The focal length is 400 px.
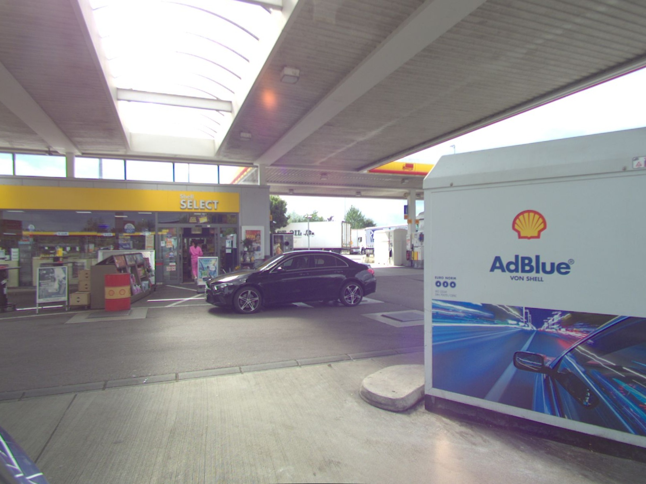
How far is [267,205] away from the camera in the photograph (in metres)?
17.4

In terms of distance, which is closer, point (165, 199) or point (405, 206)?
point (165, 199)

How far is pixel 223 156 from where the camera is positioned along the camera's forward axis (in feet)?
52.9

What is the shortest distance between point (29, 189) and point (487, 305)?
15.5m

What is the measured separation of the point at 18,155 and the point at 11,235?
966 centimetres

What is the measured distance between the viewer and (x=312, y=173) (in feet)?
66.6

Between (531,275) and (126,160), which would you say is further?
(126,160)

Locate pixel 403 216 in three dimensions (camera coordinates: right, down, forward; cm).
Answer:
(519, -161, 2605)

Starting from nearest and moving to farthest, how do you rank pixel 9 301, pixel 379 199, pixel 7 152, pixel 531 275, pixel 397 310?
pixel 531 275, pixel 397 310, pixel 9 301, pixel 7 152, pixel 379 199

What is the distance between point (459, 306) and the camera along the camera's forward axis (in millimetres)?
10284

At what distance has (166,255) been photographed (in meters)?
15.9

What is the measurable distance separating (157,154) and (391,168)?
35.6 feet

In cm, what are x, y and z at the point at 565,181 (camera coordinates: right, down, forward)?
(182, -44, 303)

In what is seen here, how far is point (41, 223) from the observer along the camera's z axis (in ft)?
62.5

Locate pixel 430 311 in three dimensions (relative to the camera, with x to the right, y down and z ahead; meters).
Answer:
(2.55, 1.61, 9.58)

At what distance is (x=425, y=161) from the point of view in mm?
20830

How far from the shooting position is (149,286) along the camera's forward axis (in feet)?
43.1

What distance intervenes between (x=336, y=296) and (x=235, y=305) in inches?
101

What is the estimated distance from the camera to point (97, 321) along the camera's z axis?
8688 mm

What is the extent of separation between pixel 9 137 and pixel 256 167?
8.62 meters

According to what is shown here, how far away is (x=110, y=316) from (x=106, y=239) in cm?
1453

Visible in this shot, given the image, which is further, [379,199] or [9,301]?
[379,199]

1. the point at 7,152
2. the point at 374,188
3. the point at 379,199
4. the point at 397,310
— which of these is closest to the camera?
the point at 397,310
